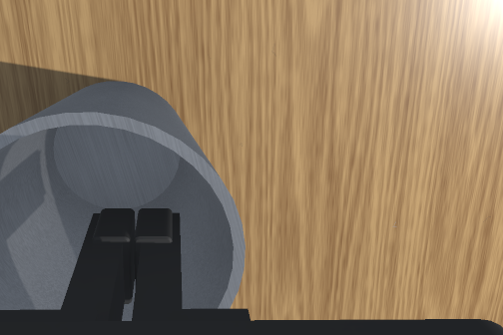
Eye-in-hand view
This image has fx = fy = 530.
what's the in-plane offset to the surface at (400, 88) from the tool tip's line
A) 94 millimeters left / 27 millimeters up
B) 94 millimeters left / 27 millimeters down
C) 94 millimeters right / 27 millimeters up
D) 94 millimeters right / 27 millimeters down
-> C) 94 millimeters right / 27 millimeters up
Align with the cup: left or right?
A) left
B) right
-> A) left
